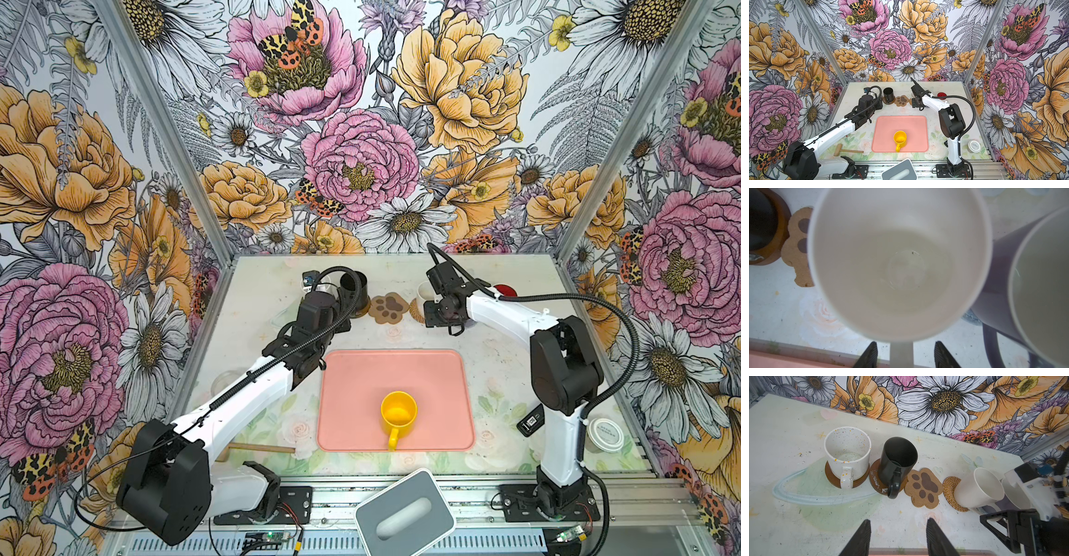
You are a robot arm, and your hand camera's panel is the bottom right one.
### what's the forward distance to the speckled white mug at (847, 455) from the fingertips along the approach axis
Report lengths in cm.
23.0 centimetres

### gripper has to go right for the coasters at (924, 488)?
yes

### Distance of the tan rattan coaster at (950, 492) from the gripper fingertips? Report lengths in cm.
32.7 centimetres

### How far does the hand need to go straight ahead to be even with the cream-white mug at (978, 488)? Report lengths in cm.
15.4 centimetres

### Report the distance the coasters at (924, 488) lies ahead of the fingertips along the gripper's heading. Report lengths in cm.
21.6 centimetres

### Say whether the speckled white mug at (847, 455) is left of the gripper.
yes

